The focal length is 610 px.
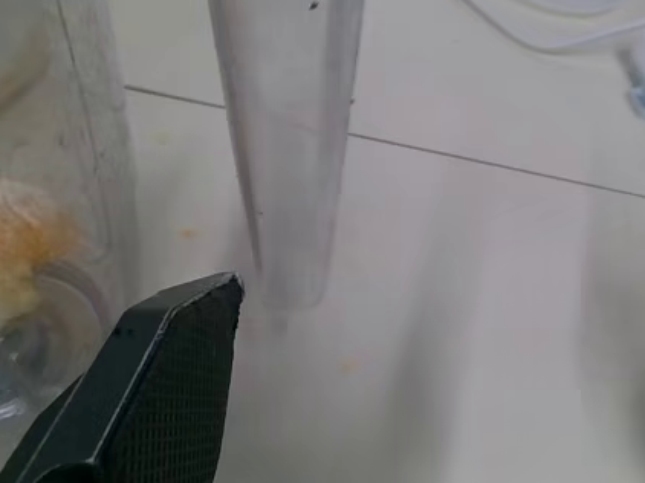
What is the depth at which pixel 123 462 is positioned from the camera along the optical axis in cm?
6.1

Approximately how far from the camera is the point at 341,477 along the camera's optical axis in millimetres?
183

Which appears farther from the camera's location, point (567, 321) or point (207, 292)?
point (567, 321)

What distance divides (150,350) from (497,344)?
0.576ft

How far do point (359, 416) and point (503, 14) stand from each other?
298 mm

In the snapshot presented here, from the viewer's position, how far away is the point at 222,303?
3.74 inches

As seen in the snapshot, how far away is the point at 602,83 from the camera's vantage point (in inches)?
13.81

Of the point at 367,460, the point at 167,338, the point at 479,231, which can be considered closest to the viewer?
the point at 167,338

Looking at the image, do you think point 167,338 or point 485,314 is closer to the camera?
point 167,338

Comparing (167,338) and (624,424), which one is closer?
(167,338)

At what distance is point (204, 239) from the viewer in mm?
244

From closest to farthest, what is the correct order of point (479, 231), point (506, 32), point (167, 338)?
1. point (167, 338)
2. point (479, 231)
3. point (506, 32)

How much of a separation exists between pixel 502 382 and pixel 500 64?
216mm

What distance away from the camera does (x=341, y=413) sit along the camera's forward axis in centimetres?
19.8

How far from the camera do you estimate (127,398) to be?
0.06 metres

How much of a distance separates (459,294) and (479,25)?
221mm

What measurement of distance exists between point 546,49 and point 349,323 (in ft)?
0.80

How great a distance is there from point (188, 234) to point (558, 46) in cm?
26.5

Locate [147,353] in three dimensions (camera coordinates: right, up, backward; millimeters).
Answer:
(-20, -13, -70)

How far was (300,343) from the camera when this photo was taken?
0.704ft

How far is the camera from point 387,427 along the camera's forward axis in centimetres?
19.6

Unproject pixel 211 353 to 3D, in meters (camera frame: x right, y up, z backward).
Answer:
(-0.015, -0.016, -0.085)

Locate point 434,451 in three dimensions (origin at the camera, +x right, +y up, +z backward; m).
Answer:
(0.037, -0.069, -0.191)
